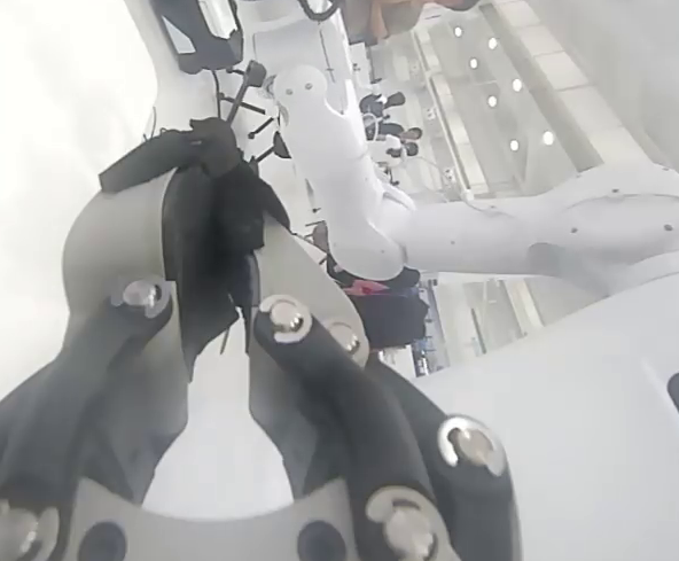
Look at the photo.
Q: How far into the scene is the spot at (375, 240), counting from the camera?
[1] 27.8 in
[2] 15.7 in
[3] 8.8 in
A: [1]
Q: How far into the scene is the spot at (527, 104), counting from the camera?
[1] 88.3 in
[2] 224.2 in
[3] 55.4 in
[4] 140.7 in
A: [2]
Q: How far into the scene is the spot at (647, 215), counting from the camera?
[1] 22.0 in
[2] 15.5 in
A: [1]
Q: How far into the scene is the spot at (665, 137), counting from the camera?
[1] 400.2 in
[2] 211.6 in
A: [2]
